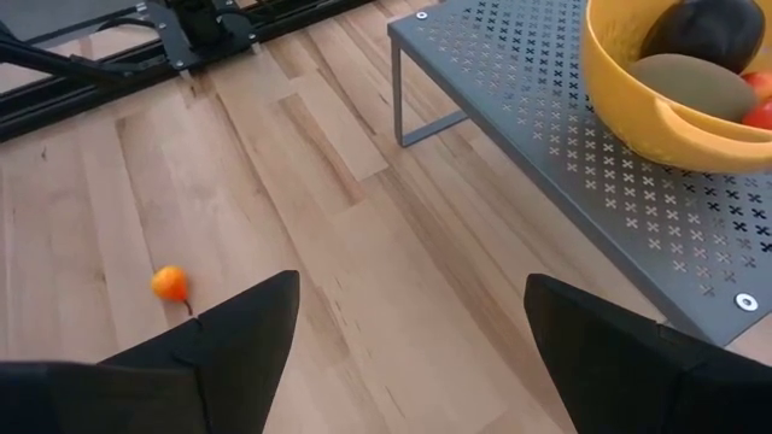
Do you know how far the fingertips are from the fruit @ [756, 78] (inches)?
9.7
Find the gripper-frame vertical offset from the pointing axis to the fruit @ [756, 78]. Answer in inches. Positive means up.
2.1
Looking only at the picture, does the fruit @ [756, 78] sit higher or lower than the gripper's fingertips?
higher
